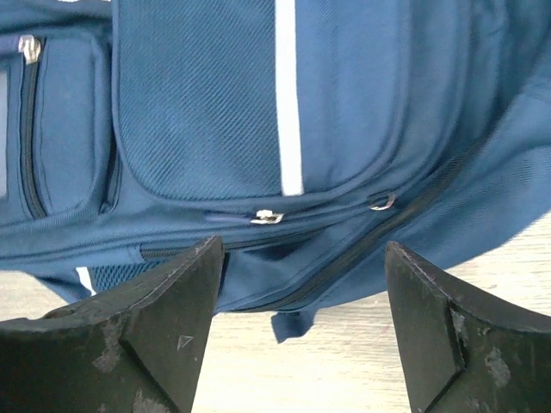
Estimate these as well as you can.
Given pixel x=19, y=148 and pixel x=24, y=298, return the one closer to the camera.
pixel x=19, y=148
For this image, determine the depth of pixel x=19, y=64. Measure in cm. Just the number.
24.5
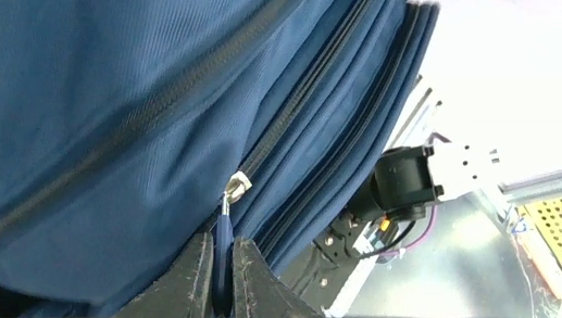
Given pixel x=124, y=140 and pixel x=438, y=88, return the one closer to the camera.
pixel x=124, y=140
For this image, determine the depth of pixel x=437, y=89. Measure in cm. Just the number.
88.6
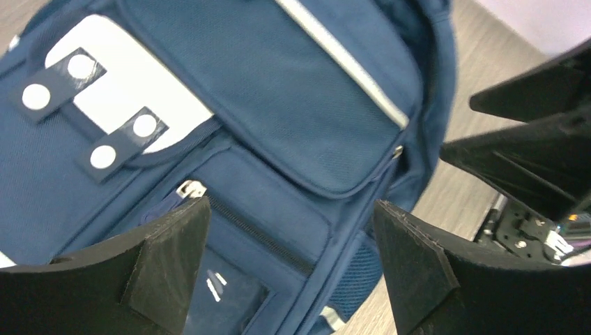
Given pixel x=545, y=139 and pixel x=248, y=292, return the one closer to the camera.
pixel x=545, y=139
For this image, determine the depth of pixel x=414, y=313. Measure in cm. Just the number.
9.9
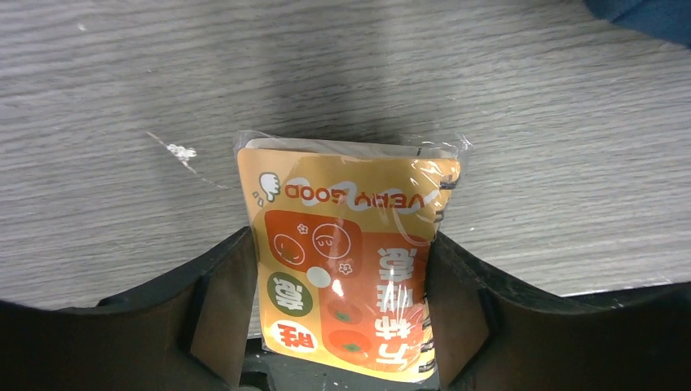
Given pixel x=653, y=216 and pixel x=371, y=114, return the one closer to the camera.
pixel x=371, y=114
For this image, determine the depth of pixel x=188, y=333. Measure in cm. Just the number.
8.1
